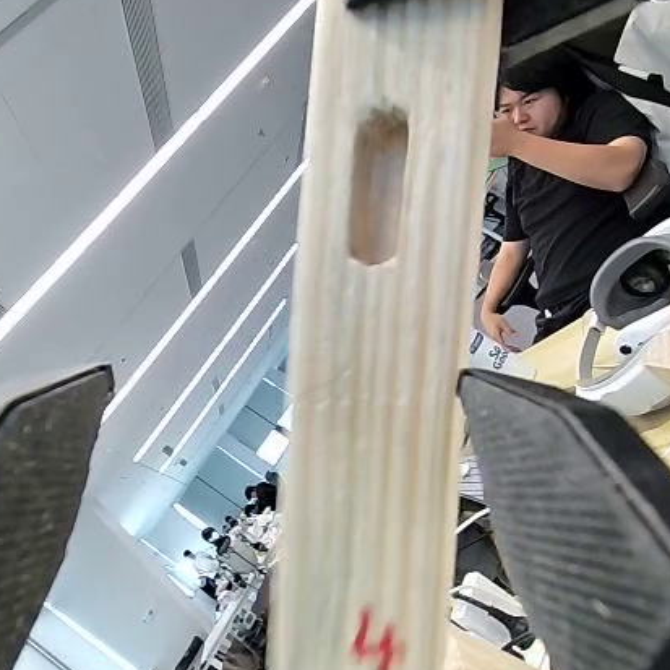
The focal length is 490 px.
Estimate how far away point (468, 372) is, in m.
0.10
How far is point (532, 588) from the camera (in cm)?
7.1
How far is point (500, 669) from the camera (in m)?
0.22
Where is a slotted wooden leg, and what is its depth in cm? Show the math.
Pixel: (395, 370)
Edges: (291, 350), (457, 365)
Size in pixels = sqrt((457 - 291)**2 + (365 - 350)**2) = 167 px
Real size ~ 3.5 cm
Depth = focal length * real size / size in pixels = 490 * 3.5 / 167 = 10.3 cm
